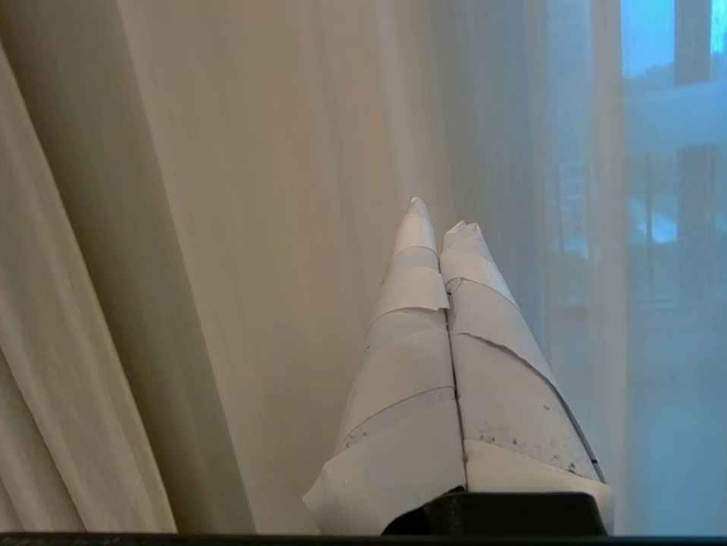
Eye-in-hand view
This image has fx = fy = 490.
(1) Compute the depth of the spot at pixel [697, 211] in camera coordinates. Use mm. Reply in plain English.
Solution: Roughly 483 millimetres.
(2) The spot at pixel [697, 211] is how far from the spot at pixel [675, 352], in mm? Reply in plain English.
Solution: Best guess: 164 millimetres.
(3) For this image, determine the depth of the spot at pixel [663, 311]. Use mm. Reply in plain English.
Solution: The camera is 524 millimetres from the spot at pixel [663, 311].
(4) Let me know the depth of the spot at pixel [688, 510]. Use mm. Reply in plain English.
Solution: 593 millimetres from the camera.
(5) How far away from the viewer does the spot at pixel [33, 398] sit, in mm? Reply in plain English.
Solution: Roughly 521 millimetres.
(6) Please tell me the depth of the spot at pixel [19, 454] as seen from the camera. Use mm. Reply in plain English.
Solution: Estimated at 529 millimetres.
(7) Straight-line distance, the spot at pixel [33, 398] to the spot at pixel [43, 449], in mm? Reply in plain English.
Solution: Estimated: 62 millimetres.
